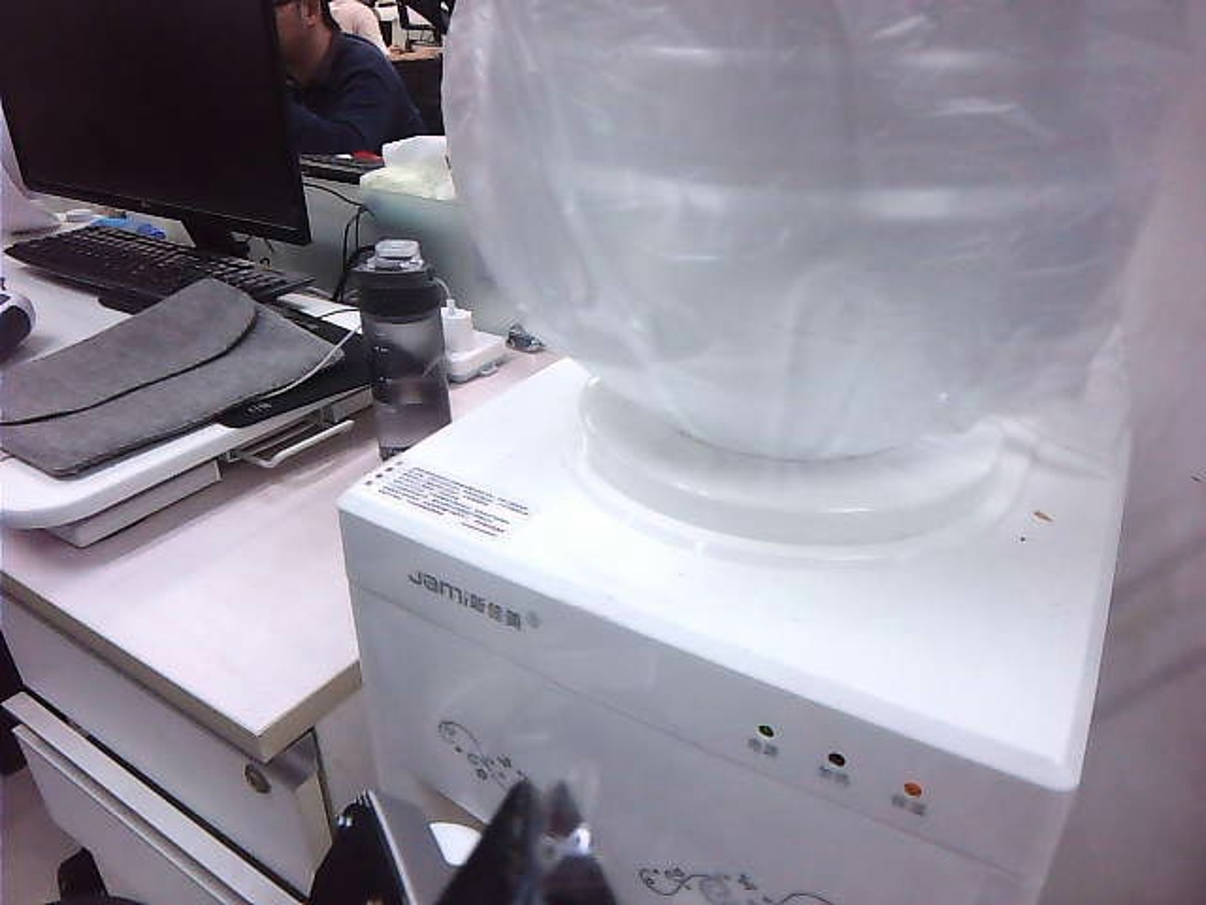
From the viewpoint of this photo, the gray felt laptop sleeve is 0.853 m away.
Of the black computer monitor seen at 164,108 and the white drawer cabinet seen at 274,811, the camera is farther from the black computer monitor.
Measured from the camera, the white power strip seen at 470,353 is 1.001 m away.
